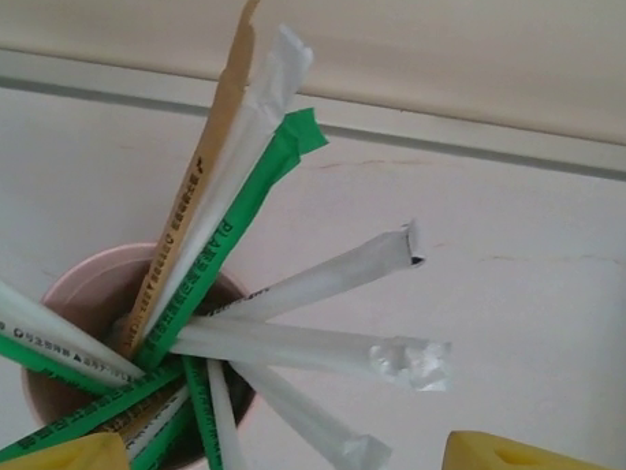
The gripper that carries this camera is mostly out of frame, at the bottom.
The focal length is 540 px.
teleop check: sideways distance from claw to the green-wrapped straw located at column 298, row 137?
Measured left/right from the fingertips, the green-wrapped straw located at column 298, row 137 sits 0.4 cm right.

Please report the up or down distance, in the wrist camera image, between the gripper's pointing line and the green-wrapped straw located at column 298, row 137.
Looking through the wrist camera, the vertical separation between the gripper's forward line and the green-wrapped straw located at column 298, row 137 is 3.9 cm up.

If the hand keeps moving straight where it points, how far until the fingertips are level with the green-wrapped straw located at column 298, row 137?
For the fingertips to be even with the green-wrapped straw located at column 298, row 137, the arm must advance 7.7 cm.

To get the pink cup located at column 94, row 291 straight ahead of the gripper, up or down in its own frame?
In gripper coordinates, the vertical direction toward the pink cup located at column 94, row 291 is down.

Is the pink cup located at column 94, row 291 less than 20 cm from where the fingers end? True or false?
True

